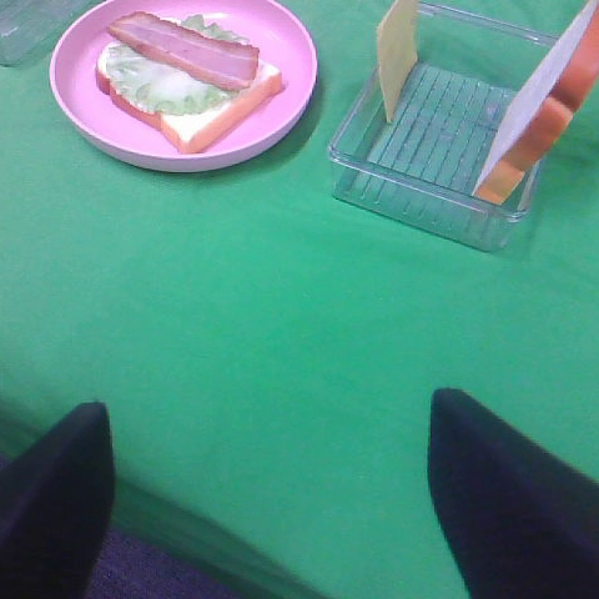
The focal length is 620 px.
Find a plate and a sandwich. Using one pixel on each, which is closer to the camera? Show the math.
Plate: at (275, 30), depth ≈ 53.2 cm
Sandwich: at (189, 77), depth ≈ 48.0 cm
Comparison: 48.0 < 53.2
Closer: sandwich
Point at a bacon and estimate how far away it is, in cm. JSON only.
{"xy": [221, 63], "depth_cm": 48.1}
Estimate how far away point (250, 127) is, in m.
0.48
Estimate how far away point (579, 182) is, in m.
0.46
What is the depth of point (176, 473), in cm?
34.5
